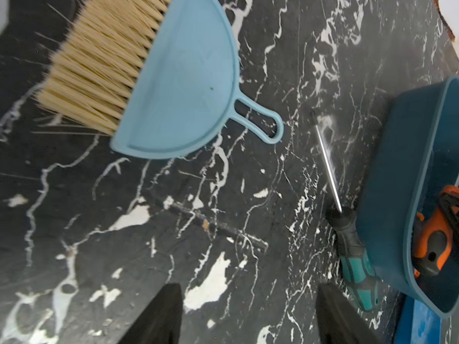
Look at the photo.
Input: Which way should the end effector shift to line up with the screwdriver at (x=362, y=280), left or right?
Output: Right!
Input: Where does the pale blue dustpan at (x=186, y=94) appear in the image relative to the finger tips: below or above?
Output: In the image, the pale blue dustpan at (x=186, y=94) is above the finger tips.
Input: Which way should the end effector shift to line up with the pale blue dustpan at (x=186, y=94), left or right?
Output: Left!
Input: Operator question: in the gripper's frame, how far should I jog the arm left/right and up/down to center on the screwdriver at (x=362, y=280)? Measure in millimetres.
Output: Move the gripper 108 millimetres to the right and 133 millimetres down.
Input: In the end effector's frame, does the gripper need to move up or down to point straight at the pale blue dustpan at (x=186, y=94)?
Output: It's up in the gripper's frame.
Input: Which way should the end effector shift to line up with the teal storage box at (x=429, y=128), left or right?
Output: Right!
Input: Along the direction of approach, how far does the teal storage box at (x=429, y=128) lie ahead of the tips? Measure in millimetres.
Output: 192 millimetres along the approach axis.
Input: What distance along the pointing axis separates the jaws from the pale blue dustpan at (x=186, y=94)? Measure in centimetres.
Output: 10.9 centimetres ahead.
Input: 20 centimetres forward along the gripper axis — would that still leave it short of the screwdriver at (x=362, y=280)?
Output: No.
